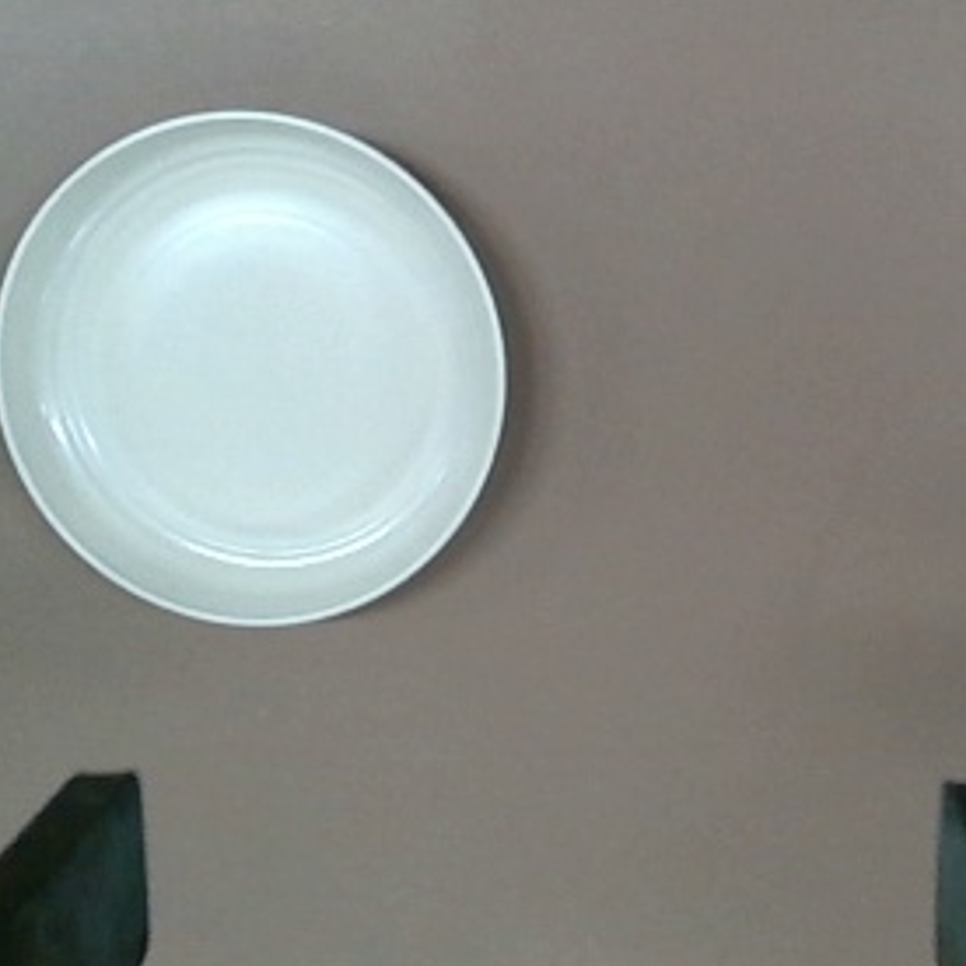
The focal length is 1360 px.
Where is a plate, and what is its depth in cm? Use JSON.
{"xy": [250, 330], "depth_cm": 53.3}
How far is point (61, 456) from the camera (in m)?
0.532
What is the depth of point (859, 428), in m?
0.530
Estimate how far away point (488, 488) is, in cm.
53.9
